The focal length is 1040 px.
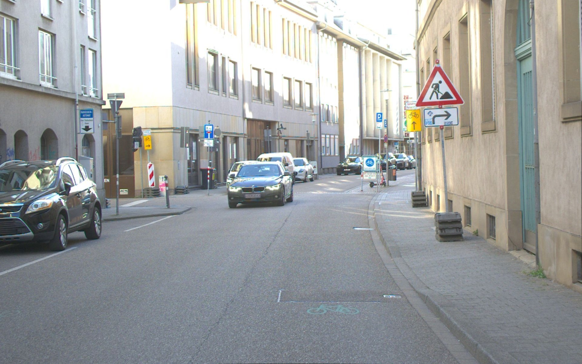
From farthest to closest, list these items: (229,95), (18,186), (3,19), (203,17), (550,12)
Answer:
(229,95) > (203,17) > (3,19) > (18,186) > (550,12)

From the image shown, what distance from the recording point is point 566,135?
36.8ft

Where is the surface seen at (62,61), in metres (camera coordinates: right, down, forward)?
(-6.55, -3.34, 30.00)

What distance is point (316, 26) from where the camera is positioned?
78.5m

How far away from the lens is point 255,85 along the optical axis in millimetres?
62294

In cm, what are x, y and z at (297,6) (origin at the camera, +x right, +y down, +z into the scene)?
(62, -1196, 7291)

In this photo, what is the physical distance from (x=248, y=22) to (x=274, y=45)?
18.3ft

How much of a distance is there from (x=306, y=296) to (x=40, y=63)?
17994 millimetres

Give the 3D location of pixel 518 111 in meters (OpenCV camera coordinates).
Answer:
(3.30, -0.96, 14.93)

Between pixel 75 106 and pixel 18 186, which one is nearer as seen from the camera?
pixel 18 186

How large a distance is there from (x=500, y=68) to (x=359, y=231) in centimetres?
587

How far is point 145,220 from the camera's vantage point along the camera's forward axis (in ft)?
90.3

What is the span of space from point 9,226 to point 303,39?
191ft

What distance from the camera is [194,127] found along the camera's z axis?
47397 mm

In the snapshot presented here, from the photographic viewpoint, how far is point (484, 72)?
17866mm

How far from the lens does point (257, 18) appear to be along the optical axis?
62995 mm

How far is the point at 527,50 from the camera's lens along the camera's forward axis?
14.7 m

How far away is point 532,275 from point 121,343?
5721mm

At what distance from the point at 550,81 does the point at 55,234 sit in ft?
32.3

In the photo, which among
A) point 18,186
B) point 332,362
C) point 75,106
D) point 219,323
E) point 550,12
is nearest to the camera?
point 332,362

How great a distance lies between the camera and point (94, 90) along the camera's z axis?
33.6 meters

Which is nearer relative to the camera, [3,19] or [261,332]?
[261,332]

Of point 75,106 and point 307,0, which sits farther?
point 307,0
